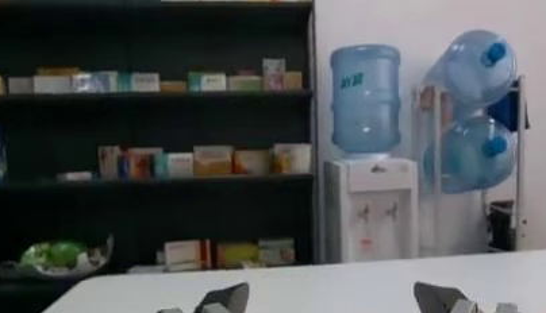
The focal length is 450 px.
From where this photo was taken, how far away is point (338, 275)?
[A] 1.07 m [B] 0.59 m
B

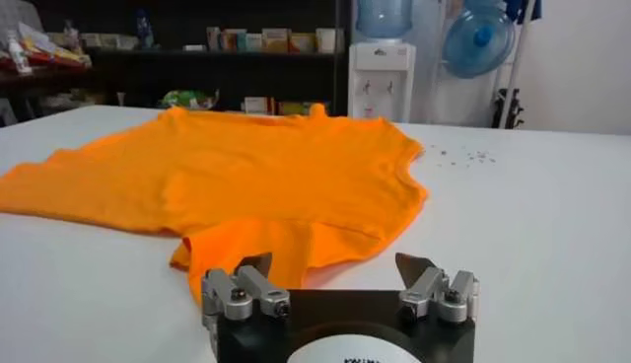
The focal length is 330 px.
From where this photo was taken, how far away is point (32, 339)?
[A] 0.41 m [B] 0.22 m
B

